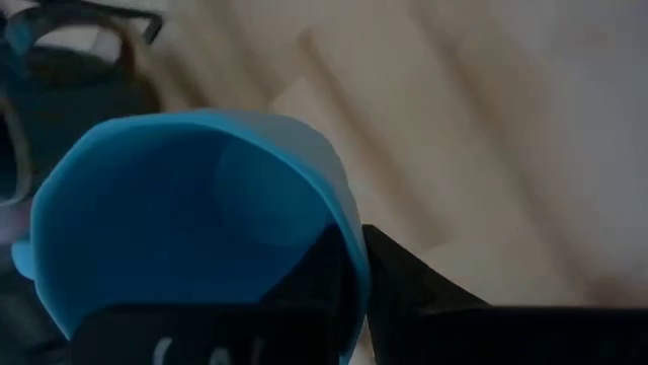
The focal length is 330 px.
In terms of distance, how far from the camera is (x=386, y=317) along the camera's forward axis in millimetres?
75

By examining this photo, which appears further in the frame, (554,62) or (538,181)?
(538,181)

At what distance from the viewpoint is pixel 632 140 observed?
19.4 centimetres

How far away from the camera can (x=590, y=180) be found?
0.683 ft

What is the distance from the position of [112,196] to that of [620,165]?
0.268m

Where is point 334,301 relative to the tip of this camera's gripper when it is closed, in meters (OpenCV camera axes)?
(-0.009, 0.002, -0.048)

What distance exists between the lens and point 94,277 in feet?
0.337

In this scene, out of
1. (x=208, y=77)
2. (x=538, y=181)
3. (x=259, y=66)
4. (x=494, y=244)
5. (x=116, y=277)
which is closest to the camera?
(x=116, y=277)

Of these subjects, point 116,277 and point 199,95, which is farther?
point 199,95

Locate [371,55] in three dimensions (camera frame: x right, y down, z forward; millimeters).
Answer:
(33, -96, 239)

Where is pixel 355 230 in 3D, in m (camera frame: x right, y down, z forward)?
(0.007, 0.011, 0.081)

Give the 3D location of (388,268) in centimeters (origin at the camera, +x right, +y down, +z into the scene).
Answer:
(1.4, 1.9, 7.5)

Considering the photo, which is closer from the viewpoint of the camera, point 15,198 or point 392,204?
point 15,198

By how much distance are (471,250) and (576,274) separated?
69mm

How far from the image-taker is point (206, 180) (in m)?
0.136

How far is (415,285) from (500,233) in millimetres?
208

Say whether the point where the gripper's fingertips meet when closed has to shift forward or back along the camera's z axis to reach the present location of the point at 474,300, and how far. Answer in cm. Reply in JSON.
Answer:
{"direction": "back", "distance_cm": 4.9}

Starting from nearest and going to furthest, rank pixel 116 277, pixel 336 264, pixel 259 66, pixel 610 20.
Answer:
pixel 336 264 → pixel 116 277 → pixel 610 20 → pixel 259 66

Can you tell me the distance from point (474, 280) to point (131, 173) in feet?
0.823

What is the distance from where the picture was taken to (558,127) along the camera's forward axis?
0.206m

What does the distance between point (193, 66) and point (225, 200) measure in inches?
8.55

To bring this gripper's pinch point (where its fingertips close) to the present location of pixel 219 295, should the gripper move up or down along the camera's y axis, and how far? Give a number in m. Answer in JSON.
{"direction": "down", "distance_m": 0.023}

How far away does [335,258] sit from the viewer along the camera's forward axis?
0.261 ft

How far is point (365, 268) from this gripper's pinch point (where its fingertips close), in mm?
32

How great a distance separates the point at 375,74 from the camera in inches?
9.54

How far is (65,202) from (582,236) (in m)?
0.280

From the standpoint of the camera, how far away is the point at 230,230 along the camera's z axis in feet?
0.479
